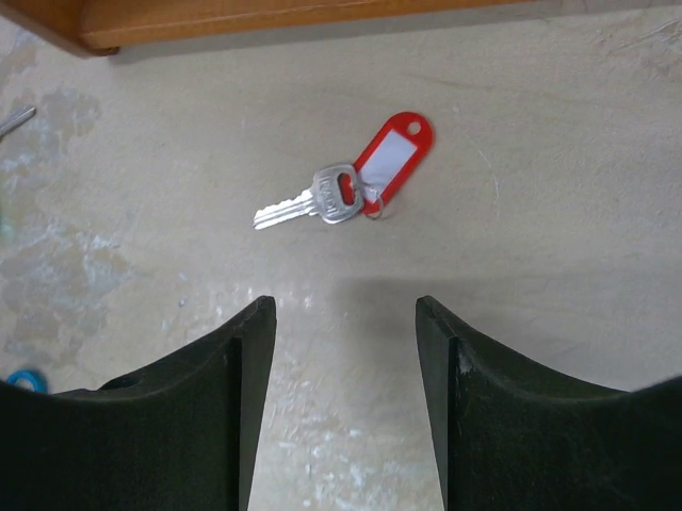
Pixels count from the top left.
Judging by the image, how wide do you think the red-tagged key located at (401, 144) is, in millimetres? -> My estimate is 22 millimetres.
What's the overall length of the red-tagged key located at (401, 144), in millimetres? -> It's 40 millimetres long.
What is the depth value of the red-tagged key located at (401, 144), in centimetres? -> It's about 17.7 centimetres away.
